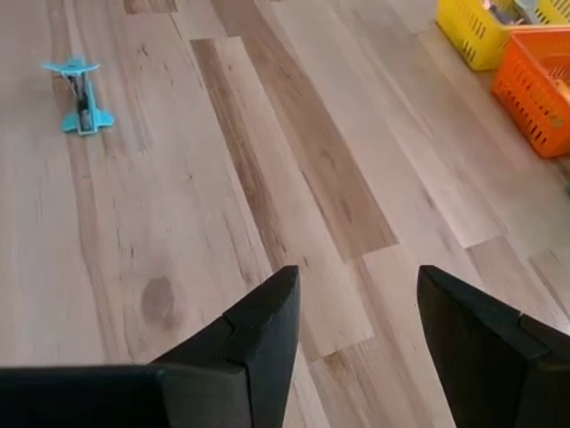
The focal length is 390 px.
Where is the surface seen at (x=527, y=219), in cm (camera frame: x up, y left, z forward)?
(-0.4, -18.8, 27.7)

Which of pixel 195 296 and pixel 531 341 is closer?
pixel 531 341

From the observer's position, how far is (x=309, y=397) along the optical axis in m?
0.200

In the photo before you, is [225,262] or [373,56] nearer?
[225,262]

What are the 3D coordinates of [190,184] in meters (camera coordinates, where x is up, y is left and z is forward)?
(0.019, 0.061, 0.263)

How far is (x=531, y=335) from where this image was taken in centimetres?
6.1

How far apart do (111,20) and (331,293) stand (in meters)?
0.294

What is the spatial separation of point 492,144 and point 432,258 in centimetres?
13.7

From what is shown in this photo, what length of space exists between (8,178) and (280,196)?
0.165 m

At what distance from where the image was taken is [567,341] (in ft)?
0.194

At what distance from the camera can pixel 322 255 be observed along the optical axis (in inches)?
9.62

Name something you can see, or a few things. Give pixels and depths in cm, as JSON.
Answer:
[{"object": "teal stapler remover", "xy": [81, 95], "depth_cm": 27.7}]

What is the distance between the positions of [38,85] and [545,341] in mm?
340

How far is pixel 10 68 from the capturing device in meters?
0.298

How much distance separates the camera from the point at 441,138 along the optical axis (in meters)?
0.312

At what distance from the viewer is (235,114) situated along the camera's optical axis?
0.299m

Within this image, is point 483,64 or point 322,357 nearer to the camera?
point 322,357

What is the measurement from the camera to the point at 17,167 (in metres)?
0.256
